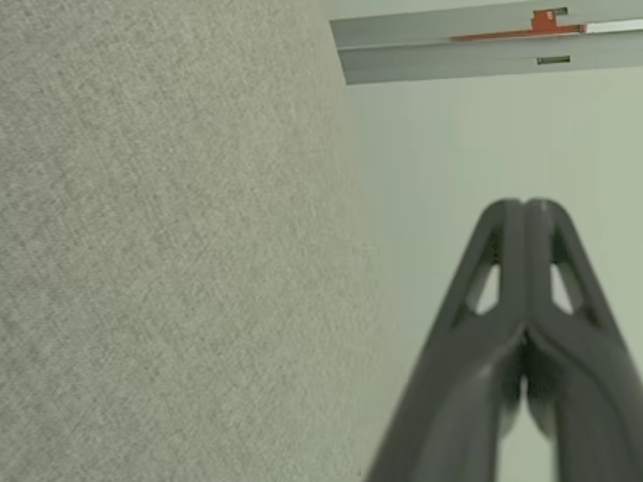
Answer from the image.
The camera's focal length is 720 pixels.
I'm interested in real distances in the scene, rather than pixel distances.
d(point (141, 246), point (221, 294)): 1.9 inches
point (607, 105)–point (100, 270) distance: 24.8 inches
est. distance point (206, 143) to point (518, 24): 20.4 inches
point (247, 379) distance from viewpoint: 11.6 inches
estimated depth of point (141, 246): 9.4 inches
point (518, 24) camera range: 27.4 inches
depth reading for point (607, 105): 28.2 inches
